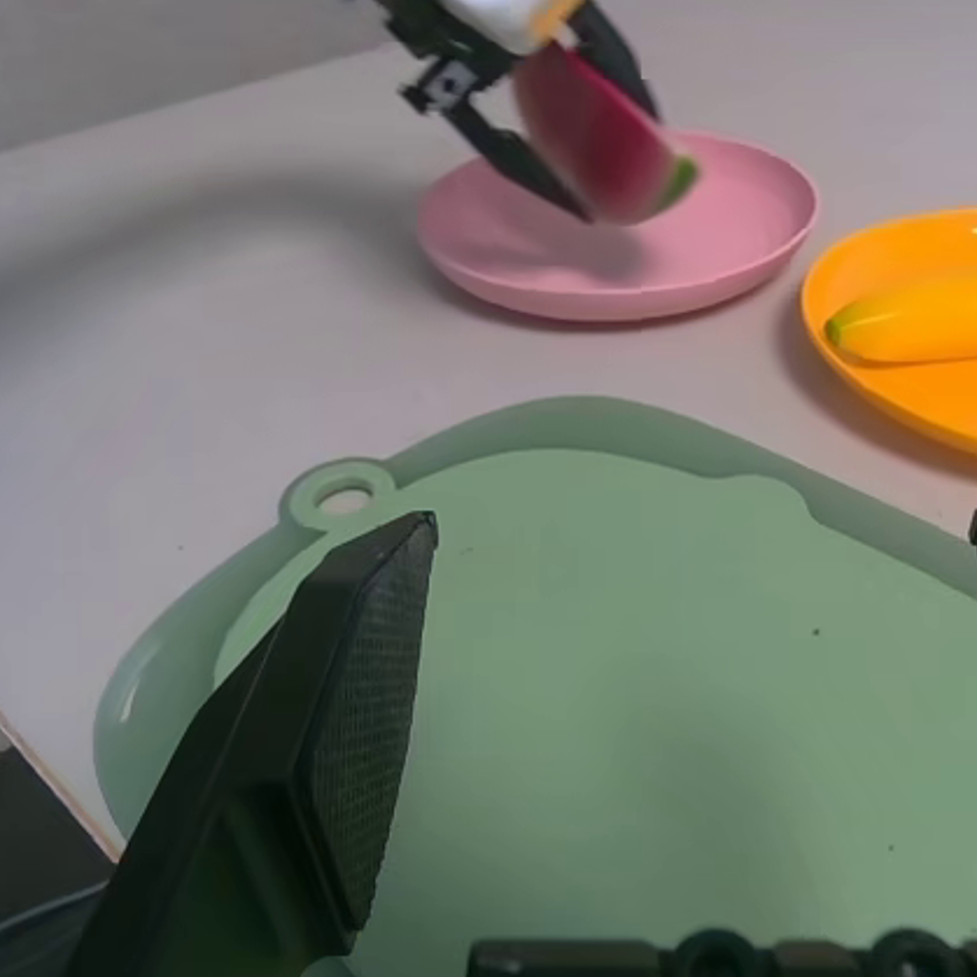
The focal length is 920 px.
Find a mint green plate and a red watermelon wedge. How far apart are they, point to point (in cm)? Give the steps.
Mint green plate: at (712, 686), depth ~ 22.9 cm
Red watermelon wedge: at (591, 134), depth ~ 35.8 cm
Offset in the image plane ~ 19.2 cm
Depth offset = 35.8 - 22.9 = 12.9 cm
Total distance = sqrt(offset in the image plane**2 + depth offset**2) = sqrt(19.2**2 + 12.9**2) = 23.1 cm
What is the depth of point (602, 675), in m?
0.234
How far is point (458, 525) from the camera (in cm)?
27.7
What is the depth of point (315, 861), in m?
0.082
